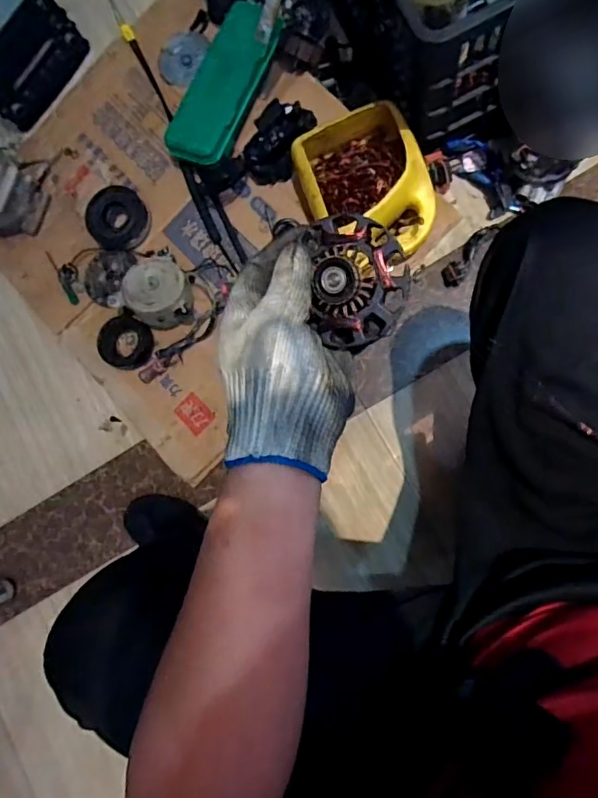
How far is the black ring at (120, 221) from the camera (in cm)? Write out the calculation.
Endpoints: (84, 216), (149, 216)
Actual size ≈ 12.0 cm
Apparent size = 149 - 84 = 65 px
Focal length ≈ 500 px
Depth = focal length * actual size / apparent size = 500 * 12.0 / 65 = 92.3 cm
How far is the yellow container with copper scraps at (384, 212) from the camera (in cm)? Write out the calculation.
Endpoints: (349, 113), (407, 258)
Actual size ≈ 25.2 cm
Apparent size = sqrt((407 - 349)^2 + (258 - 113)^2) = 156 px
Depth = focal length * actual size / apparent size = 500 * 25.2 / 156 = 80.8 cm
